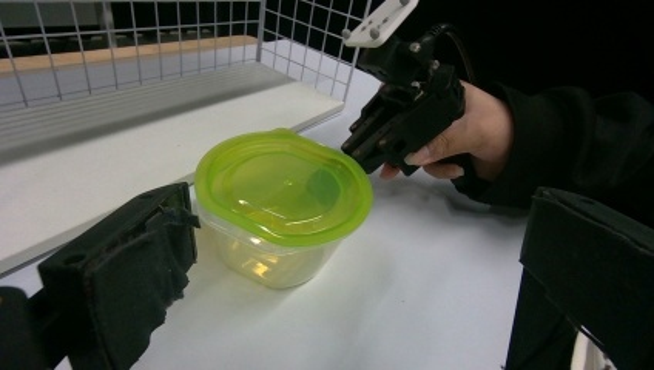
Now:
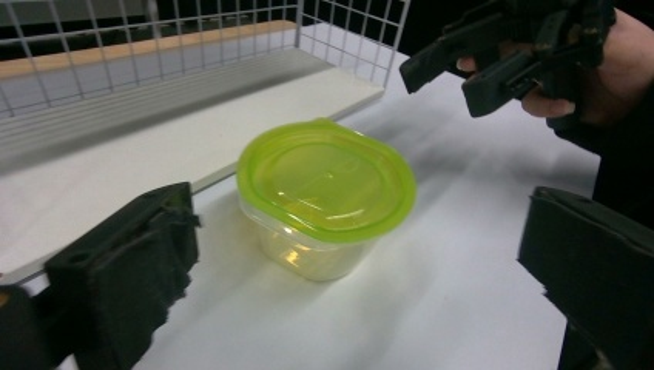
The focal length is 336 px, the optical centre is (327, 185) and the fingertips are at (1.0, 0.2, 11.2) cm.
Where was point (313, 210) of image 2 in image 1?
[273, 217]
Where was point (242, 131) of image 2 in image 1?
[201, 142]
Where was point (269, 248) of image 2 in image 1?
[228, 257]
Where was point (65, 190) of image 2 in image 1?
[3, 201]
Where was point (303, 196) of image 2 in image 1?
[263, 204]
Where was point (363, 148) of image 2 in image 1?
[322, 158]
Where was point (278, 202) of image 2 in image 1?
[238, 210]
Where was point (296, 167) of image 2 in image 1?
[256, 175]
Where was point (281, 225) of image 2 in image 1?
[241, 232]
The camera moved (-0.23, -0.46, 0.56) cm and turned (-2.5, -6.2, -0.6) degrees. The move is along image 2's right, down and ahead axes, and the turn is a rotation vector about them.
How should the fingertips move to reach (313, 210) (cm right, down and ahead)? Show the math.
Same point in image 1: (273, 217)
Lens distortion: small
Without the rotation = (273, 217) rotated by (2.5, 6.2, 0.6) degrees = (310, 202)
Disparity in y = 202 - 210 = -8 px, too small to triangulate
Depth ≈ 17.9 cm
Right of the camera = (x - centre x) · depth / focal length = (313 - 327) · 17.9 / 336 = -0.7 cm
Down from the camera = (y - centre y) · depth / focal length = (210 - 185) · 17.9 / 336 = 1.3 cm
From the fingertips = (right, down, depth) - fingertips = (-0.7, 1.3, 17.9) - (1.0, 0.2, 11.2) = (-1.7, 1.1, 6.7) cm
If I closed now, would that point be between the fingertips? no
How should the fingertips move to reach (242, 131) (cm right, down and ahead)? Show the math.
Same point in image 1: (201, 142)
Lens distortion: small
Without the rotation = (201, 142) rotated by (2.5, 6.2, 0.6) degrees = (241, 128)
Disparity in y = 128 - 131 = -3 px, too small to triangulate
Depth ≈ 30.2 cm
Right of the camera = (x - centre x) · depth / focal length = (242 - 327) · 30.2 / 336 = -7.6 cm
Down from the camera = (y - centre y) · depth / focal length = (131 - 185) · 30.2 / 336 = -4.9 cm
From the fingertips = (right, down, depth) - fingertips = (-7.6, -4.9, 30.2) - (1.0, 0.2, 11.2) = (-8.6, -5.1, 19.0) cm
If I closed now, would that point be between the fingertips? no
